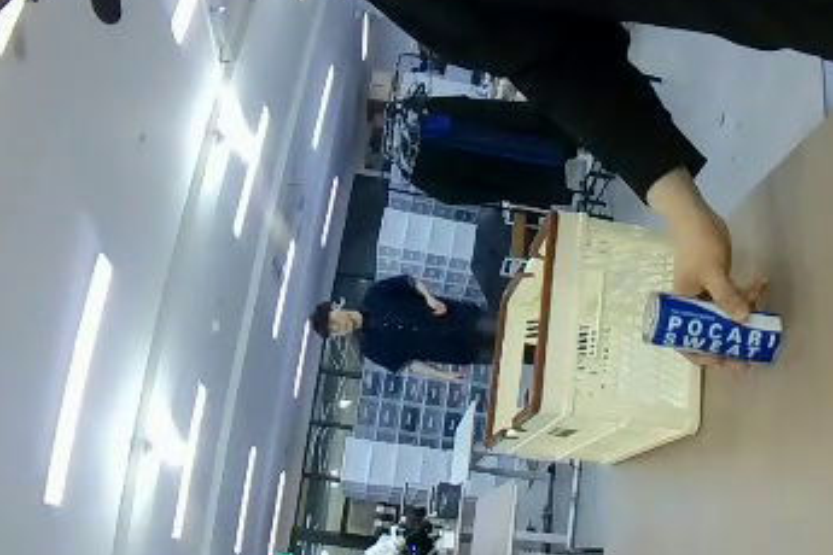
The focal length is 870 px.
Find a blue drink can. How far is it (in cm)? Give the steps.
Pixel: (686, 324)
Opposite edges: (646, 317), (782, 341)
Span in the image = √((782 − 646)² + (341 − 317)²) = 138 px
Real span ≈ 14.0 cm
Depth = focal length × real span ÷ span in the image = 870 × 14.0 ÷ 138 = 88.3 cm
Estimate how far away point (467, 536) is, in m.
3.575
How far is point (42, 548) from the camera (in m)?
2.817
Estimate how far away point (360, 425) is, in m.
5.464
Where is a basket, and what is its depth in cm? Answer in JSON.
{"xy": [604, 396], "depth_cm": 101.0}
